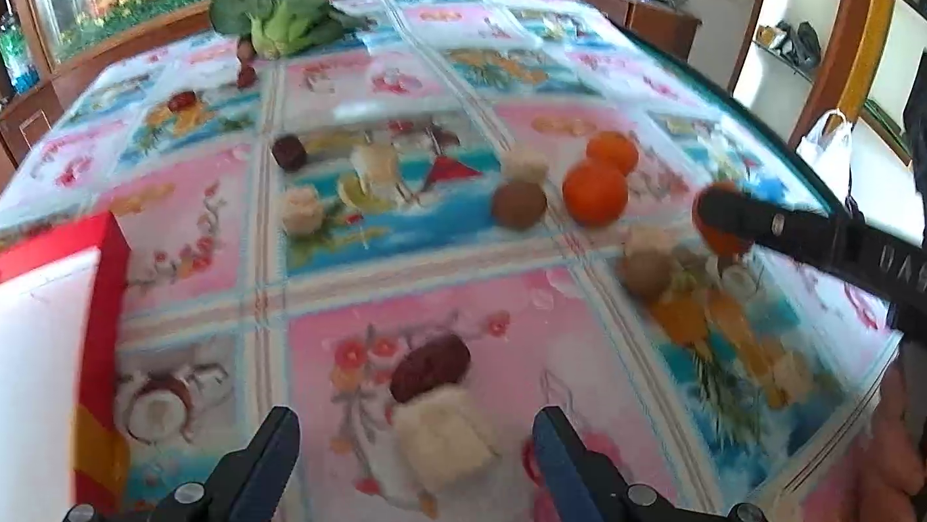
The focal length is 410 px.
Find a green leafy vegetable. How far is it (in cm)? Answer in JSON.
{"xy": [278, 12], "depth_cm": 30.0}
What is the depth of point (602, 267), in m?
0.17
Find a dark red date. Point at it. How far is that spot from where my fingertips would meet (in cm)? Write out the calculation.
Where the fingertips would meet: at (413, 416), depth ≈ 13.1 cm
Dark red date: at (429, 367), depth ≈ 13.2 cm
Forward = object depth - fingertip depth = 13.2 - 13.1 = 0.1 cm
Right of the fingertips ≈ 0.5 cm
Down from the fingertips ≈ -1.6 cm
Straight-line distance = sqrt(forward^2 + right^2 + down^2) = sqrt(0.1^2 + 0.5^2 + (-1.6)^2) = 1.7 cm
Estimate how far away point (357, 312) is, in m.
0.16
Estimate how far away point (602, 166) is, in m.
0.17
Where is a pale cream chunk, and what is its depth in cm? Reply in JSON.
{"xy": [443, 440], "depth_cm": 11.9}
